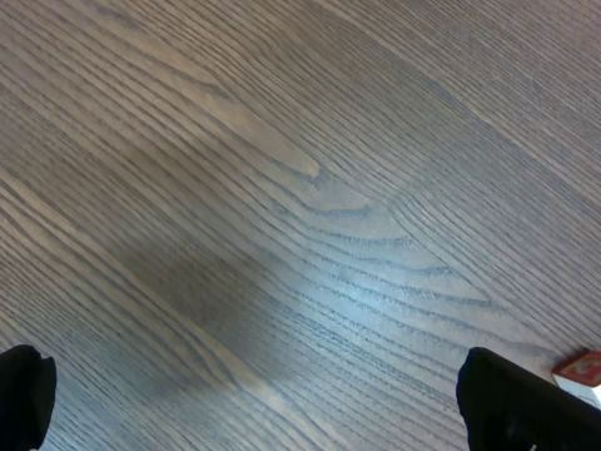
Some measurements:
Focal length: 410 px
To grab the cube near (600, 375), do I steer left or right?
right
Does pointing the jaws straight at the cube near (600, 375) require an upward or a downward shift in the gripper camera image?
down
